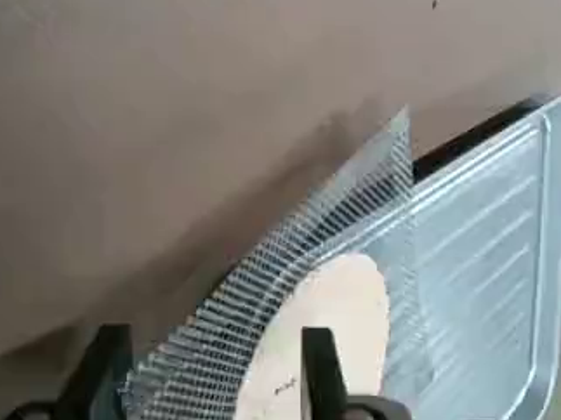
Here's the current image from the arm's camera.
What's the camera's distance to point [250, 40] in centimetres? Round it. 18 centimetres
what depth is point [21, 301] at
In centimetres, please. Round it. 15 centimetres
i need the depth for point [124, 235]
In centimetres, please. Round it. 16 centimetres
